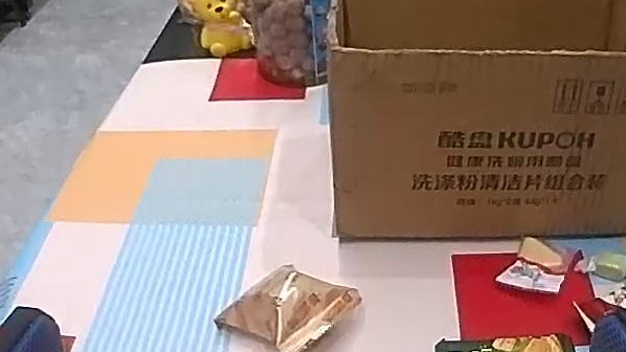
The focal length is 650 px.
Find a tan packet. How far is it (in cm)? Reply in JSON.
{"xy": [290, 309], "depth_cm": 36.6}
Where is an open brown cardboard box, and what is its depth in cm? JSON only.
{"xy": [508, 110], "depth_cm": 38.1}
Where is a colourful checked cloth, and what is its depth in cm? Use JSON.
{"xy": [168, 194], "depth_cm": 51.6}
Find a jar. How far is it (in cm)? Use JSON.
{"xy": [293, 16], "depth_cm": 60.2}
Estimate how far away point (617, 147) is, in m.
0.391
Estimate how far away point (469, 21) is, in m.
0.505
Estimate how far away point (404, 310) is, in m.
0.408
